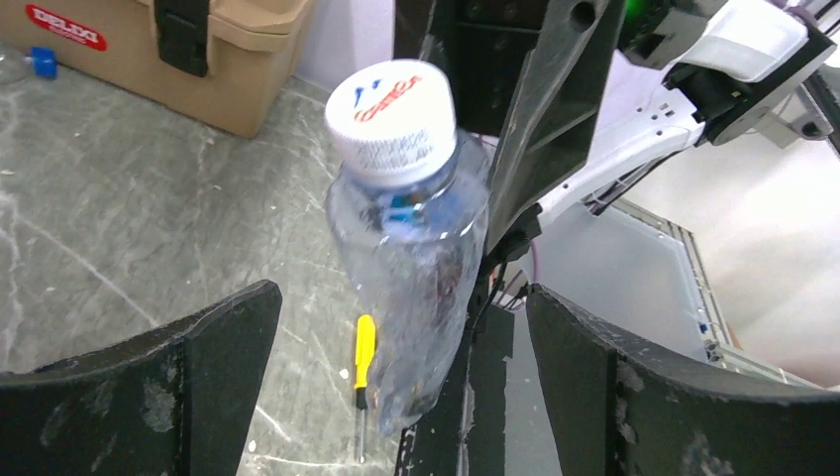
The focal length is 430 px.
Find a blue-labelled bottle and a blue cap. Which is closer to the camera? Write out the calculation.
Blue-labelled bottle: at (406, 195), depth ~ 10.8 cm
Blue cap: at (45, 64), depth ~ 47.1 cm
Compare the depths: 10.8 < 47.1
Closer: blue-labelled bottle
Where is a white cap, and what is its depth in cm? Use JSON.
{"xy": [389, 113], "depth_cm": 9.8}
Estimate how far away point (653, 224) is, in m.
0.881
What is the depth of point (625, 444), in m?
0.077
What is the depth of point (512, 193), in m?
0.147
